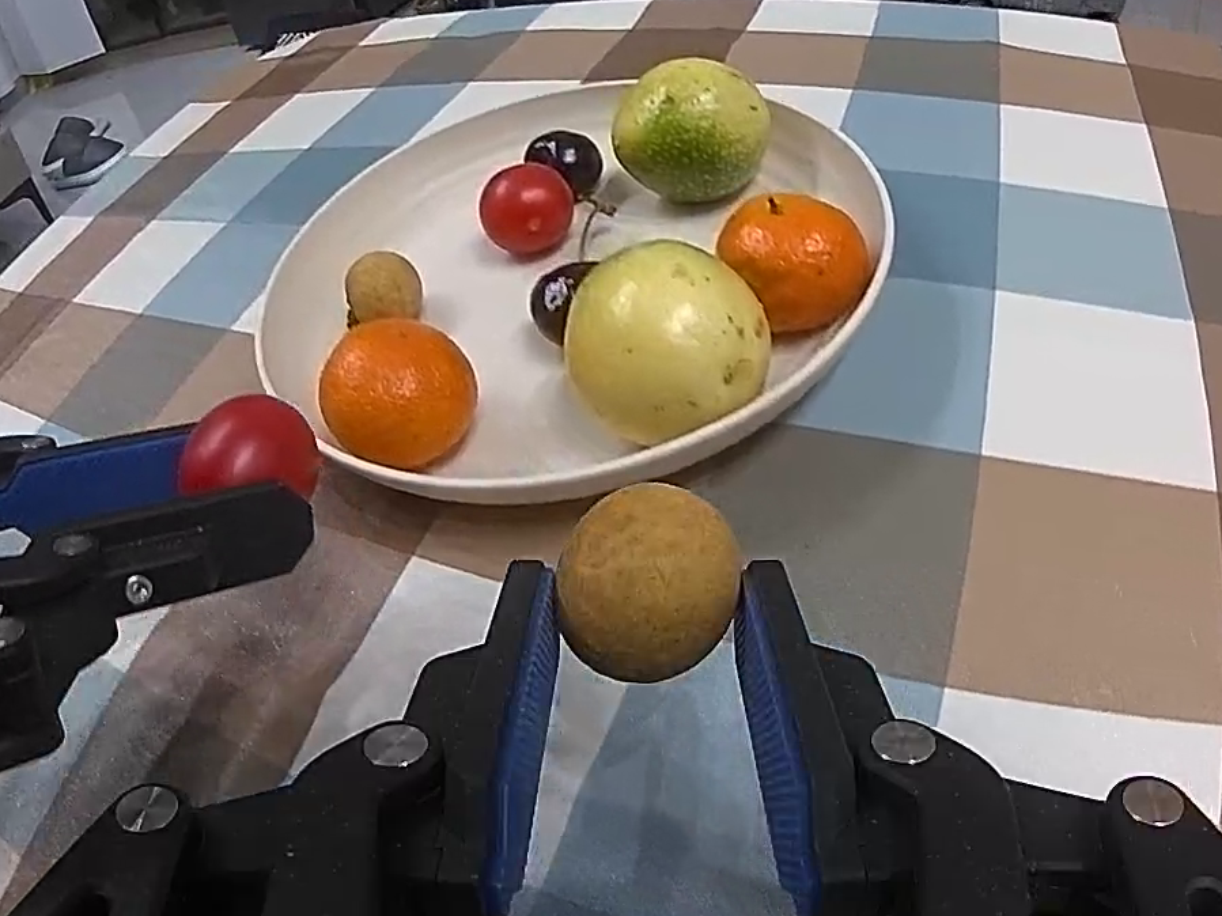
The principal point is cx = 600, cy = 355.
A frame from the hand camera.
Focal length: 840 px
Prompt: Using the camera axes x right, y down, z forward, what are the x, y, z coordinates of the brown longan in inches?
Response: [0.0, 1.0, 4.4]

